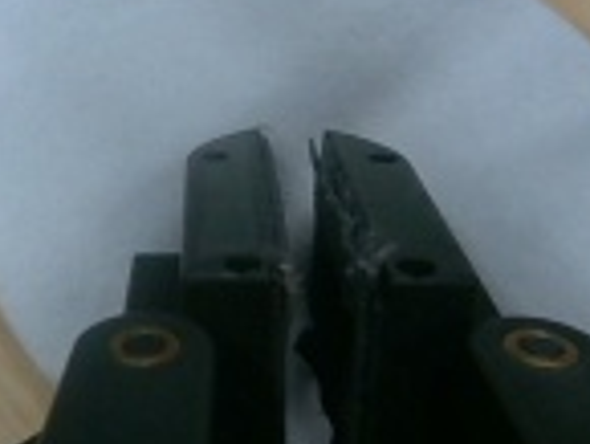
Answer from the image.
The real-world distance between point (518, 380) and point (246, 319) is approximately 1 inch.
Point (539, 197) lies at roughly 4 inches from the camera.
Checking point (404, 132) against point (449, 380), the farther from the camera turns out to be point (404, 132).
